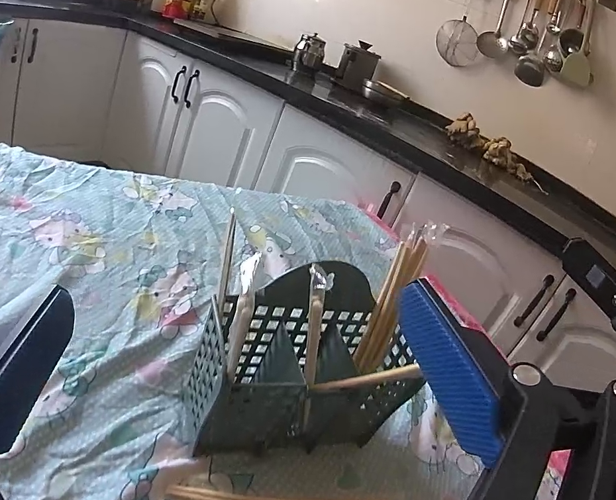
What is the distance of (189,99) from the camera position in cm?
118.6

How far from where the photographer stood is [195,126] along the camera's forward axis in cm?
119.5

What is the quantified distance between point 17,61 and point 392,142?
122.5 centimetres

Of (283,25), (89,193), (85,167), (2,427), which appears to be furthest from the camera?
(283,25)

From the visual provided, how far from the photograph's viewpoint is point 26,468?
215 mm

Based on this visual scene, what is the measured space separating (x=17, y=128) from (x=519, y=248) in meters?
1.589

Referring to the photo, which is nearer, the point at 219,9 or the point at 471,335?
the point at 471,335

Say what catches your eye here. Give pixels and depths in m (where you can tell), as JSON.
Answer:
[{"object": "black counter", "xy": [363, 108]}, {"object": "Hello Kitty cloth", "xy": [73, 261], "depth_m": 0.406}, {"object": "dark green slotted utensil caddy", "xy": [297, 381], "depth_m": 0.288}]

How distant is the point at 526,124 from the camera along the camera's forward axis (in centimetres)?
113.9

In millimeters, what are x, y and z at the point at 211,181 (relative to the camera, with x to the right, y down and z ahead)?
(-291, -208, 1204)

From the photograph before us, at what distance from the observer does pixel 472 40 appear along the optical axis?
113.7cm

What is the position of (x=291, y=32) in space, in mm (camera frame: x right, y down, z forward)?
(-42, -892, 1525)

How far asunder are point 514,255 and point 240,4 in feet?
5.312

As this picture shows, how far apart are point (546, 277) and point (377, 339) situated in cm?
55.9

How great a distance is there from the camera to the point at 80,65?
121.4 centimetres

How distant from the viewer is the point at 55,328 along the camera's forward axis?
3.50 inches

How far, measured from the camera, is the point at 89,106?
1358 millimetres

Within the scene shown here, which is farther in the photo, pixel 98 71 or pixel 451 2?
pixel 98 71
